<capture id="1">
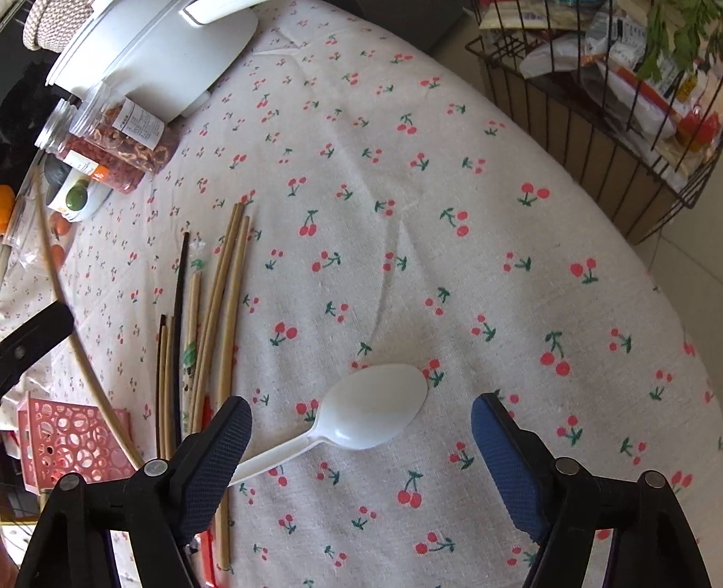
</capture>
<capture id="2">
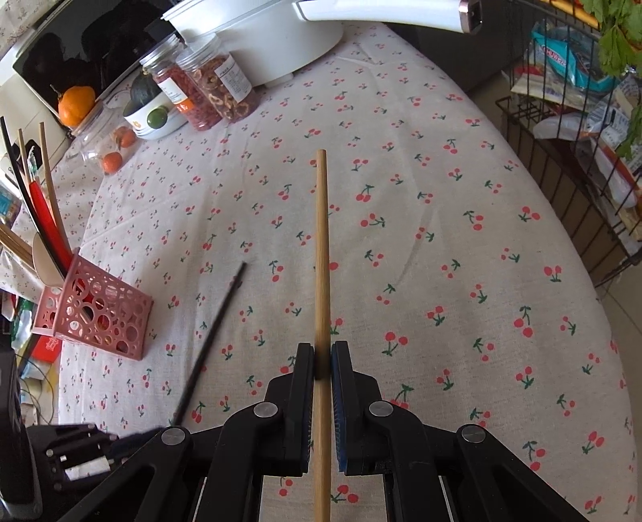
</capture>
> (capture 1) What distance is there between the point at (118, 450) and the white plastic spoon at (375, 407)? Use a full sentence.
A string stretched from the point at (118, 450) to the white plastic spoon at (375, 407) would measure 23.0 centimetres.
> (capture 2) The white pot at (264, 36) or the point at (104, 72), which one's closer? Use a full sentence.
When the point at (104, 72) and the white pot at (264, 36) are compared by distance to the camera, the closer is the white pot at (264, 36).
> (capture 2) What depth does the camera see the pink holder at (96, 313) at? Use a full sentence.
Measured from the camera, the pink holder at (96, 313) is 19.8 centimetres away.
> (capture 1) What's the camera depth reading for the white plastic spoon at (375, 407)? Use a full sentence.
Looking through the camera, the white plastic spoon at (375, 407) is about 15.1 centimetres away.
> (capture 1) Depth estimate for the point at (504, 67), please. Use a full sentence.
The range from the camera to the point at (504, 67) is 27.8 centimetres.
